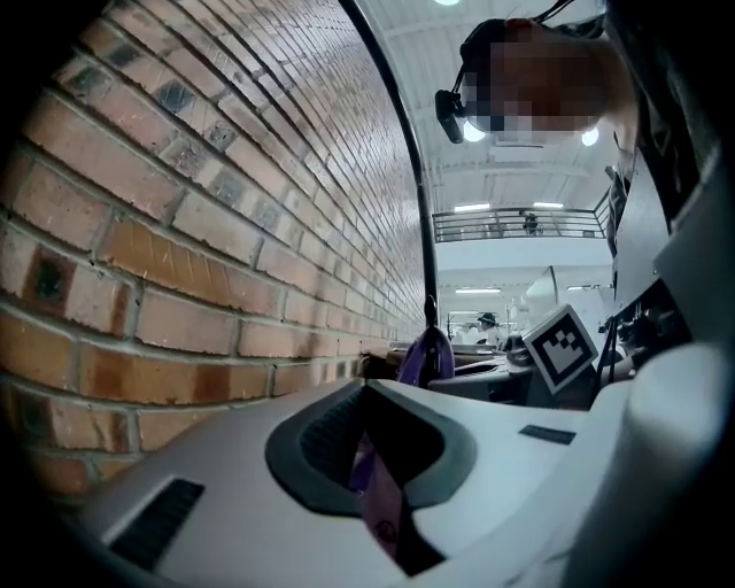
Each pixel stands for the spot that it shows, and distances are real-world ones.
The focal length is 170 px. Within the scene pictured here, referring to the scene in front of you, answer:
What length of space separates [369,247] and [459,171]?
573.3 cm

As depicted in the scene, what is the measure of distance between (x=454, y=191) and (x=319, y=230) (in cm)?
622.8

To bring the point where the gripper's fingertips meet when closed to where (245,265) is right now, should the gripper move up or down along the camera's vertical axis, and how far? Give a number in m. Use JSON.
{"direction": "up", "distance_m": 0.091}

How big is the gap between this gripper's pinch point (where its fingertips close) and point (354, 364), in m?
0.406

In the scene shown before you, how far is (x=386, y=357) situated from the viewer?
0.476 m

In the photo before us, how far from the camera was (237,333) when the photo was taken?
0.194m

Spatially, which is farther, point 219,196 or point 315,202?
point 315,202

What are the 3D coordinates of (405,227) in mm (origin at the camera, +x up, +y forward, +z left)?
(506, 1277, -292)

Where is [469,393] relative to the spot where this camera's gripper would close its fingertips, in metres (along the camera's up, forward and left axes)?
(-0.062, 0.058, -0.109)

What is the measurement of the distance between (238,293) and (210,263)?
0.052 metres

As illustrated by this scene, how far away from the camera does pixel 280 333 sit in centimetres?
26.1

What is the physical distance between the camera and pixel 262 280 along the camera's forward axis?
23.3 cm

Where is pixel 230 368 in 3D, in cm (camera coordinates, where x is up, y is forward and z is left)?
(-9.6, 17.9, 17.7)

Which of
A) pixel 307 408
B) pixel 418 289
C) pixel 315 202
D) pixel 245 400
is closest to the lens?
pixel 307 408

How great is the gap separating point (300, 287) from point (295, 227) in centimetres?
11.0

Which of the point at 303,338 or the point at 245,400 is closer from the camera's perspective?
the point at 245,400

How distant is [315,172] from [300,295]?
0.275 m

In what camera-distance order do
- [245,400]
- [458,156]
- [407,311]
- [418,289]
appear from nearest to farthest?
[245,400], [407,311], [418,289], [458,156]

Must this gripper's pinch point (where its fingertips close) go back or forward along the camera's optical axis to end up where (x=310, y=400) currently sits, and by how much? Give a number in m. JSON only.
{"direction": "back", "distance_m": 0.030}

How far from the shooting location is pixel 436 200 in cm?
515.0

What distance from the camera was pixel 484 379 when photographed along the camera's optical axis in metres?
0.159

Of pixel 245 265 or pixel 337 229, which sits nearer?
pixel 245 265

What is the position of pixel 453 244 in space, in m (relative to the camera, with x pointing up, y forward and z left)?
(1.088, 3.523, -1.870)

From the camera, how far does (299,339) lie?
0.298 metres

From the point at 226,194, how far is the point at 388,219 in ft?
2.557

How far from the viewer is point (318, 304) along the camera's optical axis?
35.2 centimetres

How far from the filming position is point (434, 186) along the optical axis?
482.9cm
